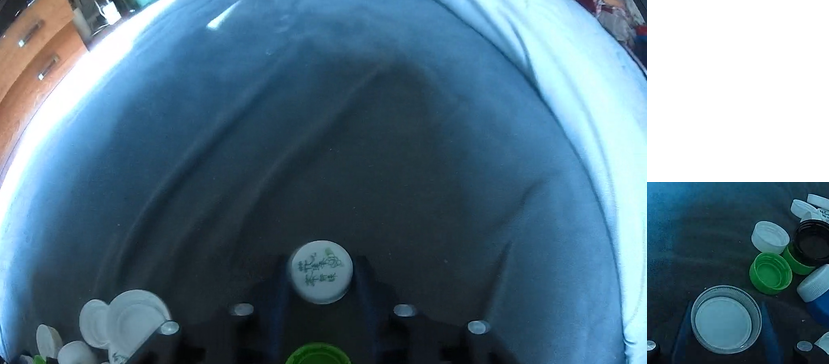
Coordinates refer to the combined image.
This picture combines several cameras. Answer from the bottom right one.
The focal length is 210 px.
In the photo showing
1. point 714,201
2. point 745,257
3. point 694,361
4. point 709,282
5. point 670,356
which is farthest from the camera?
point 714,201

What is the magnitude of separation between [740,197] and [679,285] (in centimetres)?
12.1

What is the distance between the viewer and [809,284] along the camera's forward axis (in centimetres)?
14.1

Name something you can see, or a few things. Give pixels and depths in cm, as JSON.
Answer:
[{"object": "black jar lid", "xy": [817, 243], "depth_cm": 15.8}]

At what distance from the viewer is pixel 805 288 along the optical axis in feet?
0.47

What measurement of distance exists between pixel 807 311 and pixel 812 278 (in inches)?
0.93

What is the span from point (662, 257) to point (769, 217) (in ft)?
0.36

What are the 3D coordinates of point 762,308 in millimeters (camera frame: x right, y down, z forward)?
(14, 19, 114)

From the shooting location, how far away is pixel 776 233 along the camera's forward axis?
166mm

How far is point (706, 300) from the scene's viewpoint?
11.5 cm

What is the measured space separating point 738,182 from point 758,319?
0.551 feet

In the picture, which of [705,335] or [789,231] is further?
[789,231]

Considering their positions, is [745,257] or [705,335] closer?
[705,335]

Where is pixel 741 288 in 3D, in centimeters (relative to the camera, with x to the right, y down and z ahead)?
(0.3, 1.0, 14.1)

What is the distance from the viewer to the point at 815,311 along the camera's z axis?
13.6cm

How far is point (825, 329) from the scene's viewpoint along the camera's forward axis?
13.5 cm

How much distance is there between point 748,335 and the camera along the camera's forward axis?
0.11 m

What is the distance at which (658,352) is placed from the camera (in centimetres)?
7.6
